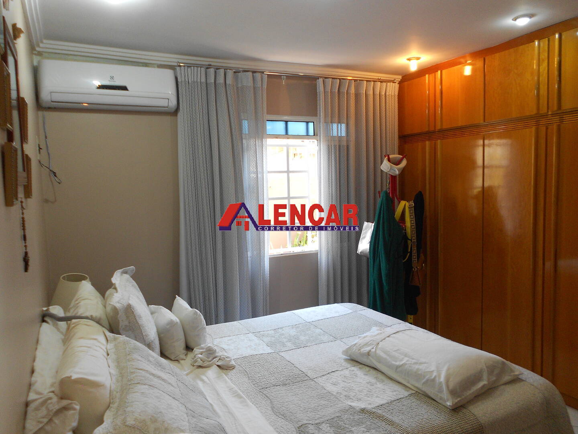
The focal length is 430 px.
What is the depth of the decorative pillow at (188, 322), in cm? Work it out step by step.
Endpoints: (177, 296), (199, 346)
Physical span ≈ 32.7 cm
Span in pixels = √((199 − 177)² + (346 − 296)²) = 55 px
Depth = focal length × physical span ÷ span in pixels = 430 × 32.7 ÷ 55 = 255.7 cm
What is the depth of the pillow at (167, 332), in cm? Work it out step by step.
Endpoints: (162, 306), (177, 360)
Physical span ≈ 31.8 cm
Span in pixels = √((177 − 162)² + (360 − 306)²) = 56 px
Depth = focal length × physical span ÷ span in pixels = 430 × 31.8 ÷ 56 = 244.2 cm
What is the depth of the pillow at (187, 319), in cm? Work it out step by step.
Endpoints: (177, 296), (199, 346)
Physical span ≈ 32.6 cm
Span in pixels = √((199 − 177)² + (346 − 296)²) = 55 px
Depth = focal length × physical span ÷ span in pixels = 430 × 32.6 ÷ 55 = 254.9 cm
